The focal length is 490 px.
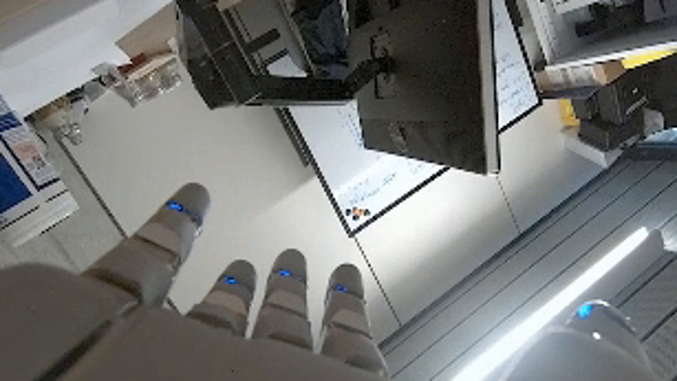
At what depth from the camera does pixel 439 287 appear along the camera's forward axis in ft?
8.454

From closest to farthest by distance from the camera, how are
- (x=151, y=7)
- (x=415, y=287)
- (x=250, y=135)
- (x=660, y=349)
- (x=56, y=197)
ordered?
1. (x=56, y=197)
2. (x=151, y=7)
3. (x=660, y=349)
4. (x=250, y=135)
5. (x=415, y=287)

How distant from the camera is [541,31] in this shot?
7.916ft

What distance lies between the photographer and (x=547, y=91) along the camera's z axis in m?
2.510

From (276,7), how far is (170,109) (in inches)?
29.79

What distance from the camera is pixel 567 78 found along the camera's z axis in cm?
241.9

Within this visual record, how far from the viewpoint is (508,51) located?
7.961ft

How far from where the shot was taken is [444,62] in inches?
32.15

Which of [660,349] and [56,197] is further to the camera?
[660,349]

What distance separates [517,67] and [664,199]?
0.975m

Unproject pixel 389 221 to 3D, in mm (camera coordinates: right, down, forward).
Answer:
(267, 149, 2453)

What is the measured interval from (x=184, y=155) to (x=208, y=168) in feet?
0.360

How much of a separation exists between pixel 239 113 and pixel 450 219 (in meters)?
1.173

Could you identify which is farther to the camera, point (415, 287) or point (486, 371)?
point (415, 287)

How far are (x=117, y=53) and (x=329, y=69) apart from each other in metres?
0.709

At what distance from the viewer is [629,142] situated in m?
2.455

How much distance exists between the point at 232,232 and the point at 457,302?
3.863 ft

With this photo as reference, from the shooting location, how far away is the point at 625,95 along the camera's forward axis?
91.73 inches

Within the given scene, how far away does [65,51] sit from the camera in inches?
32.46

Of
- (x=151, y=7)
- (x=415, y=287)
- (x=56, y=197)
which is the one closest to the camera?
(x=56, y=197)

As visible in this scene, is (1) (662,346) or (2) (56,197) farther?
(1) (662,346)

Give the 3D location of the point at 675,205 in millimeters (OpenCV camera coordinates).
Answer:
(1660, 71, 2262)

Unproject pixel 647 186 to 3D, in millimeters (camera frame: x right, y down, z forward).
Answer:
(1676, -20, 2513)
